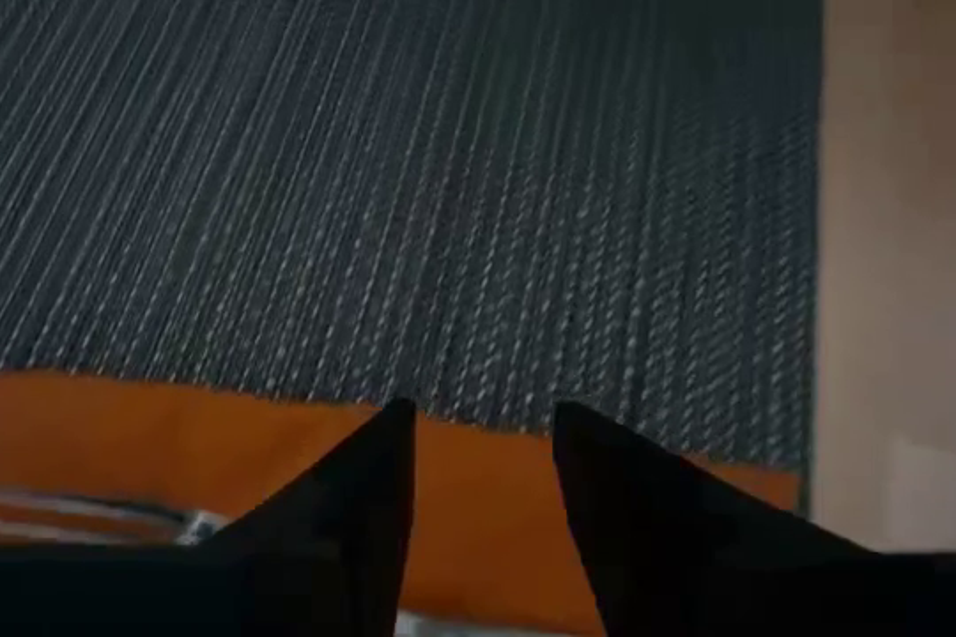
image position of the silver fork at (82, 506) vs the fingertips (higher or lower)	lower
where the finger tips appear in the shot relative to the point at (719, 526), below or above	above
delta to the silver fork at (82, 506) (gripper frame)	left by 11 centimetres, down by 5 centimetres, forward by 4 centimetres
